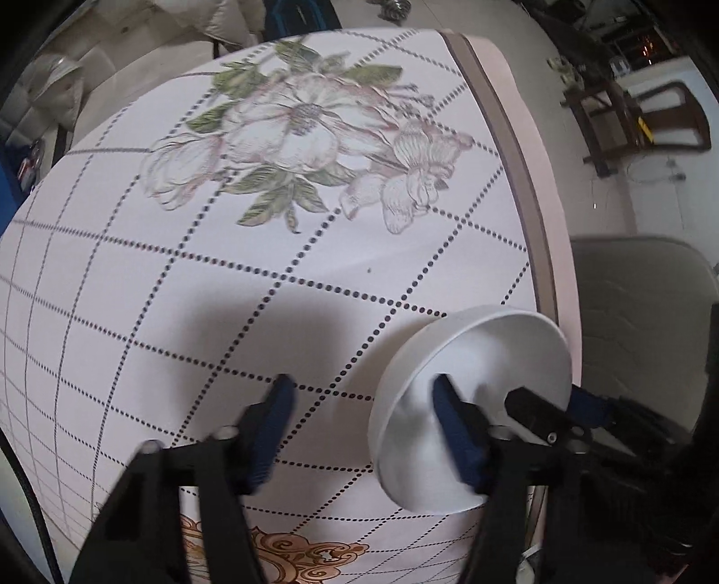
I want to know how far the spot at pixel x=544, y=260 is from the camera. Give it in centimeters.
16.8 centimeters
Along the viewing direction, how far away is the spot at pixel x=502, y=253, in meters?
0.160 meters
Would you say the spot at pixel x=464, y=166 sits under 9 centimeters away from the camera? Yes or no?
no
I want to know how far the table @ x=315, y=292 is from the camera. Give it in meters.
0.142 meters
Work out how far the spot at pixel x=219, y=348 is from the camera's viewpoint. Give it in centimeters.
13.6 centimeters
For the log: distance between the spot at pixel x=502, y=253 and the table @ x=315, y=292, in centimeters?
12.0 centimeters
